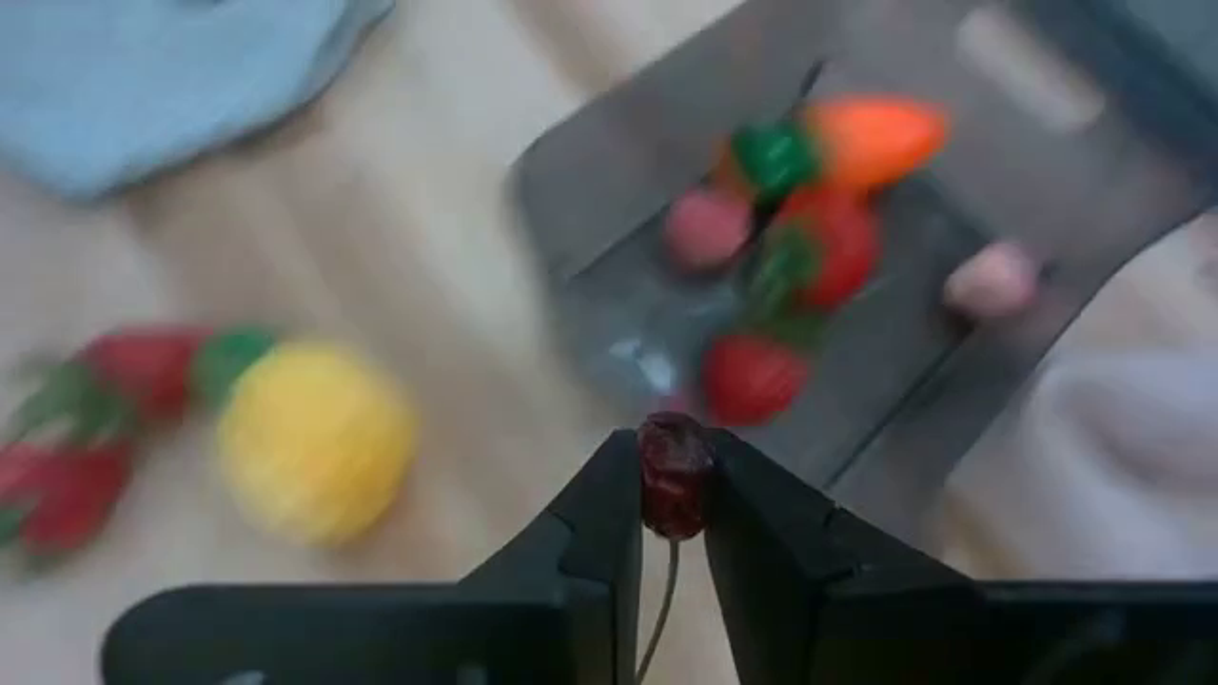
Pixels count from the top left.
If the gripper traveled in a straight line from the camera to each object, which trip would be shorter, the dark red berry at pixel (674, 446) or the pink berry at pixel (708, 215)?
[1] the pink berry
[2] the dark red berry
=> 2
If a background remover erased everything farther away than the nearer of the pink berry at pixel (708, 215) and the dark red berry at pixel (674, 446), would the pink berry at pixel (708, 215) be erased?
[1] no
[2] yes
=> 2
Which is safer from a crop that removes the top part of the photo, the pink berry at pixel (708, 215) or the dark red berry at pixel (674, 446)?
[1] the dark red berry
[2] the pink berry
=> 1
